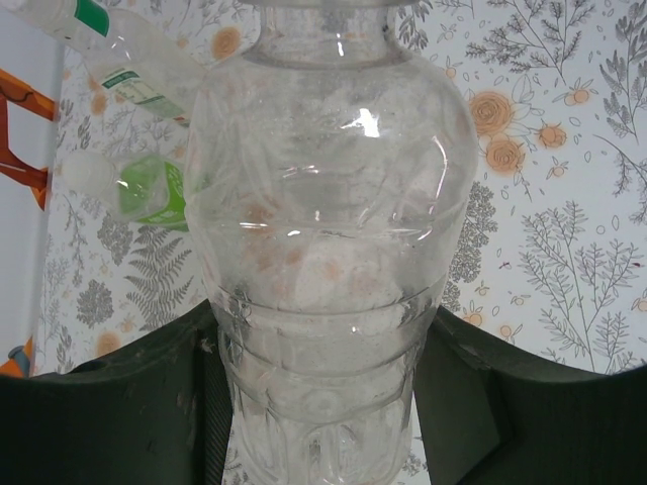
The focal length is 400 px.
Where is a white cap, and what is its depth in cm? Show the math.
Pixel: (88, 172)
Opposite edges: (84, 193), (92, 153)
Size in the image = √((92 - 84)² + (193 - 153)²) = 41 px
True size ≈ 3.1 cm
Depth = focal length · true size / size in the image = 400 · 3.1 / 41 = 30.2 cm
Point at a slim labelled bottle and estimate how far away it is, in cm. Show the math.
Pixel: (137, 186)
Opposite edges: (121, 220), (132, 153)
Size in the image = √((132 - 121)² + (220 - 153)²) = 68 px
True size ≈ 5.7 cm
Depth = focal length · true size / size in the image = 400 · 5.7 / 68 = 33.5 cm
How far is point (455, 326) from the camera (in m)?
0.10
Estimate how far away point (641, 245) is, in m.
0.29
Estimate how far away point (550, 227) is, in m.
0.32
